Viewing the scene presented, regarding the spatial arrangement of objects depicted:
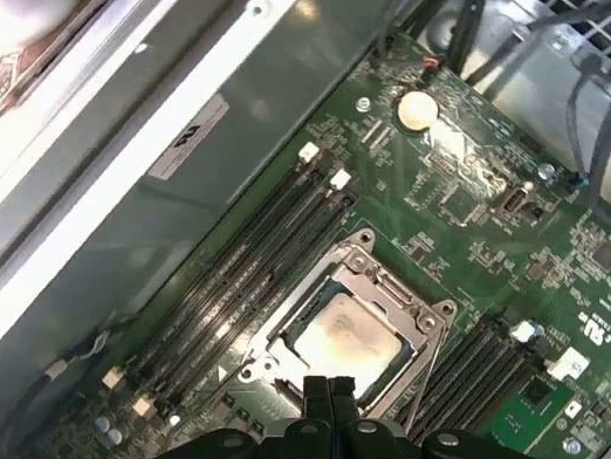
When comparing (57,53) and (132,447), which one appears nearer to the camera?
(132,447)

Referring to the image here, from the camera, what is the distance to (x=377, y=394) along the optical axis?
236mm

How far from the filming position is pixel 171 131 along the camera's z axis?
0.311 ft

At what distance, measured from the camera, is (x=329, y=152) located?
243mm

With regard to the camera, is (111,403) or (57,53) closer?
(111,403)

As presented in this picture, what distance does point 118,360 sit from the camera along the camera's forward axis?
242 millimetres

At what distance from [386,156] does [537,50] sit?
107mm

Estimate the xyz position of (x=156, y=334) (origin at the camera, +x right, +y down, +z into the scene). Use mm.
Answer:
(-78, 54, 242)

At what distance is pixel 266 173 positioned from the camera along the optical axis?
24.3 centimetres

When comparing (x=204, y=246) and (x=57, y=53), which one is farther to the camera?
(x=57, y=53)

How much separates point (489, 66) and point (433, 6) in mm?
46

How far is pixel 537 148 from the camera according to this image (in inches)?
9.34

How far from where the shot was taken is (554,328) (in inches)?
9.43

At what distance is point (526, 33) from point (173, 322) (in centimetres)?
24.6

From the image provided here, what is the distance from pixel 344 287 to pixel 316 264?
19 millimetres

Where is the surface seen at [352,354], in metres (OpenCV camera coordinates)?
(0.024, 0.062, 0.233)

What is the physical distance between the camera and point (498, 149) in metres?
0.241
